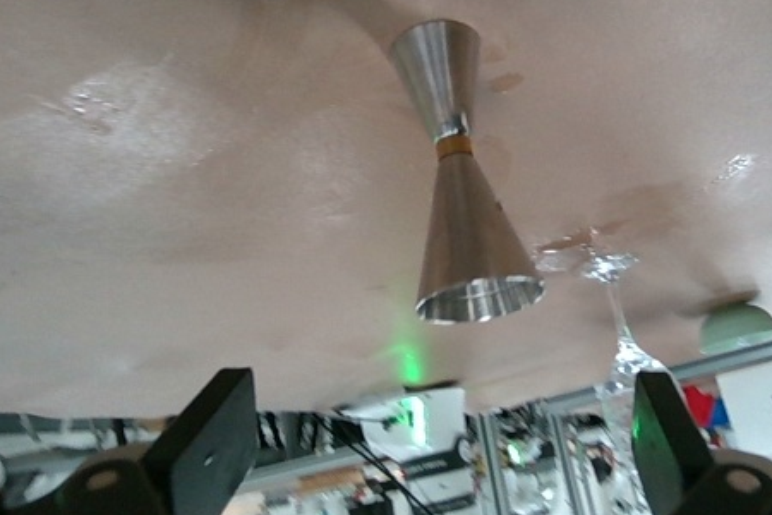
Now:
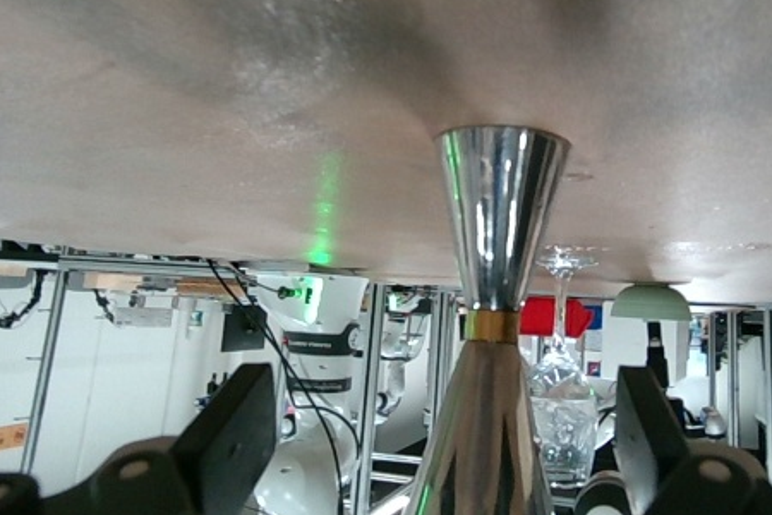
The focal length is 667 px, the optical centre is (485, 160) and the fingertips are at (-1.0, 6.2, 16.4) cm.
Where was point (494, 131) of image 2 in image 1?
[421, 28]
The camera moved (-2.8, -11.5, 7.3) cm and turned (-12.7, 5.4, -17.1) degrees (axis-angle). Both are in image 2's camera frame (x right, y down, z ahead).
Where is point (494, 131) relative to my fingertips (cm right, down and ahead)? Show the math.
Same point in image 1: (421, 28)
Lens distortion: small
With the camera's turn undone = (421, 28) rotated by (12.7, -5.4, 17.1) degrees = (419, -160)
Shift in y = -160 - 131 = -291 px
Pixels from centre = -160 - 160 = -320 px
Depth = (focal length × move down - pixels from centre × move ahead) / shift = (667 × (-11.5) - (-320) × 7.3) / (-291) = (-7670.5 - (-2336)) / (-291) = -5334.5 / (-291) = 18.3 cm
Right of the camera = (x - centre x) × depth / focal length = (494 - 485) × 18.3 / 667 = 0.2 cm
Down from the camera = (y - centre y) × depth / focal length = (131 - 160) × 18.3 / 667 = -0.8 cm
Offset = (right, down, depth) - fingertips = (0.2, -0.8, 18.3) - (-1.0, 6.2, 16.4) = (1.2, -7.0, 1.9) cm
Between the fingers? no
